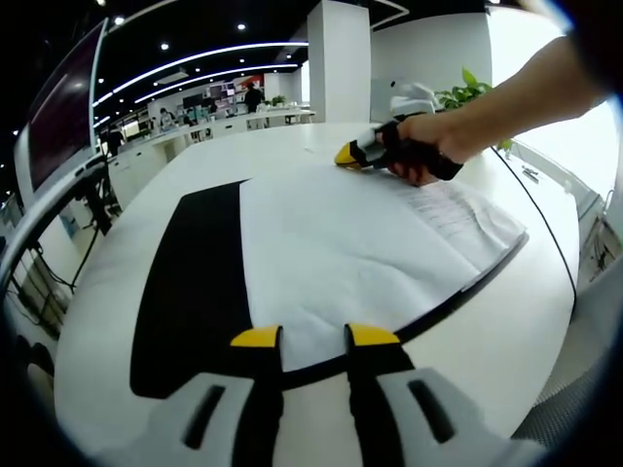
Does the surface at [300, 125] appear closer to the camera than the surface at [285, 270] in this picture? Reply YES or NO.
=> NO.
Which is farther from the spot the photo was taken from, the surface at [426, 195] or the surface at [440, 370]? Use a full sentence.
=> Depth comparison of the surface at [426, 195] and the surface at [440, 370]: the farther is the surface at [426, 195].
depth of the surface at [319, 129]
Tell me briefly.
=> The depth of the surface at [319, 129] is 30.5 inches.
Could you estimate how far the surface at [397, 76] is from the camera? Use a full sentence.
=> Relative to the camera, the surface at [397, 76] sits at a depth of 93.1 inches.
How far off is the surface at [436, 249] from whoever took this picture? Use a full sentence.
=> The z-distance from the camera to the surface at [436, 249] is 6.5 inches.
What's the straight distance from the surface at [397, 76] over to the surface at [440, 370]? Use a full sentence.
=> A straight line from the surface at [397, 76] to the surface at [440, 370] would be 145.2 inches long.
